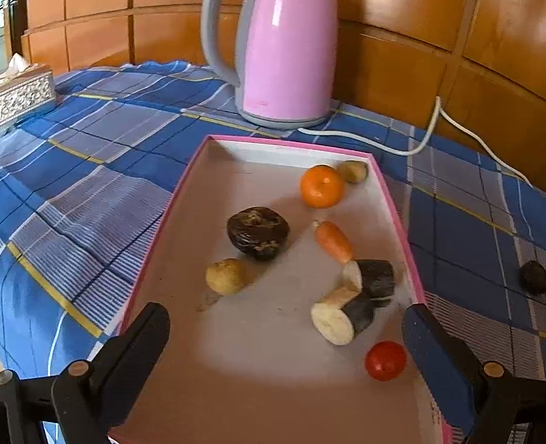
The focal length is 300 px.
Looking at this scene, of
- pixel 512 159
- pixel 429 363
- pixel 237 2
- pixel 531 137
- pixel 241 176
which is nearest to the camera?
pixel 429 363

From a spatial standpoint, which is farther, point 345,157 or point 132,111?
point 132,111

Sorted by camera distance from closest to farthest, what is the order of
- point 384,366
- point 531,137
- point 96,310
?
point 384,366 < point 96,310 < point 531,137

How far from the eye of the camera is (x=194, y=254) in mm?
229

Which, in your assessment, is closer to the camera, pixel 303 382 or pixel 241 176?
pixel 303 382

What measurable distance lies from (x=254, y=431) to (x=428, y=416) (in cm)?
11.0

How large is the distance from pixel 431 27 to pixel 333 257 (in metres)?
0.452

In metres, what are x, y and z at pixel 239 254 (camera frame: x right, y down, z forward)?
(-0.026, 0.026, 0.234)

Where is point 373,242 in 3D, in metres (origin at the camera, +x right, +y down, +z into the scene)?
(0.089, 0.019, 0.256)

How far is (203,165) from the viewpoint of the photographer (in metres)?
0.304

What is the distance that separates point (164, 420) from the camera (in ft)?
0.445

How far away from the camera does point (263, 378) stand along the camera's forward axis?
0.536 feet

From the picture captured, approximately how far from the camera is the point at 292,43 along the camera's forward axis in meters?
0.332

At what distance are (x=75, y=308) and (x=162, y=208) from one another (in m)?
0.126

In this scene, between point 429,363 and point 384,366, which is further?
point 384,366

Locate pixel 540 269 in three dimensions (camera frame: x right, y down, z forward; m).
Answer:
(0.298, 0.055, 0.231)

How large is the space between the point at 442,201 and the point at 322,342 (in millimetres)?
251

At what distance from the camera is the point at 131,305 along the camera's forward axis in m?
0.161

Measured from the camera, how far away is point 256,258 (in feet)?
0.739

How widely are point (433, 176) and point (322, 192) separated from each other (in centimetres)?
20.7

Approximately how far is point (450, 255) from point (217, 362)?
0.787ft

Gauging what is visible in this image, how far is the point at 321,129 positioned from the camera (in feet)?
1.380

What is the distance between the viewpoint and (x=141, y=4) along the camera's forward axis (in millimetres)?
556
